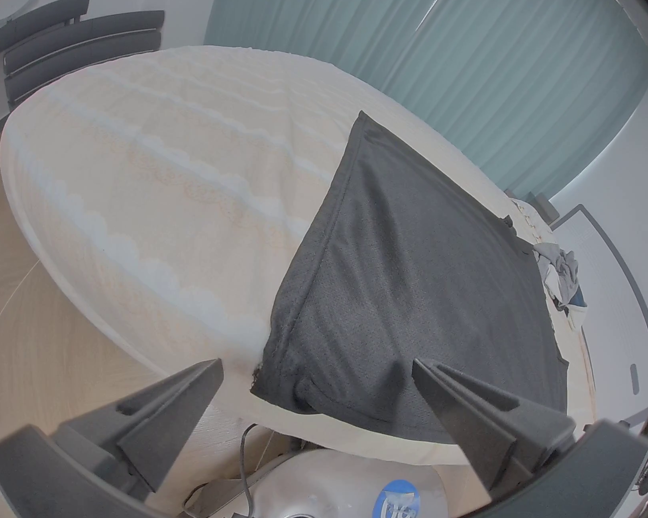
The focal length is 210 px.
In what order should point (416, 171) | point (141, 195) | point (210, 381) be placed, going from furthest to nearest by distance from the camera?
1. point (416, 171)
2. point (141, 195)
3. point (210, 381)

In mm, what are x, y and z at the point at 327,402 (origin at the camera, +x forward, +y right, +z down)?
(91, 2, 72)

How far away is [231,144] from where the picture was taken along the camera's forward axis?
0.15 m

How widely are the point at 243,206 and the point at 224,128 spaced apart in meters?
0.10

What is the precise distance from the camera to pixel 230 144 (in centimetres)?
15.4

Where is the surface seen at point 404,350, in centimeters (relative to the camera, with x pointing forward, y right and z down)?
(11.9, 5.1, 5.7)

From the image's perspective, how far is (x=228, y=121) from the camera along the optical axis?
0.565 feet

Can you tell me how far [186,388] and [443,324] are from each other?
0.555ft

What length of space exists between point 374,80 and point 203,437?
1.96 meters

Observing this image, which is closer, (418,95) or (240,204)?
(240,204)

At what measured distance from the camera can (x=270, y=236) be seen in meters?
0.12

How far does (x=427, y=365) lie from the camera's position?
86mm

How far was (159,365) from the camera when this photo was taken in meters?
0.10

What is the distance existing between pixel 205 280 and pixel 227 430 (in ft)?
1.55

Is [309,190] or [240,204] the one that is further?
[309,190]

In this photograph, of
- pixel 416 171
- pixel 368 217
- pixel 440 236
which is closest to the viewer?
pixel 368 217

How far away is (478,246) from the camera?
0.847 feet

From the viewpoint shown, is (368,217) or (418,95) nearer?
(368,217)

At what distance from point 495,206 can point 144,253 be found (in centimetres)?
90.3

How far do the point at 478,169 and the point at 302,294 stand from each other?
4.578 feet

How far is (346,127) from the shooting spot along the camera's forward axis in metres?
0.29

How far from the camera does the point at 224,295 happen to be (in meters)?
0.10

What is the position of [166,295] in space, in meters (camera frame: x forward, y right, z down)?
(0.087, -0.079, 0.018)
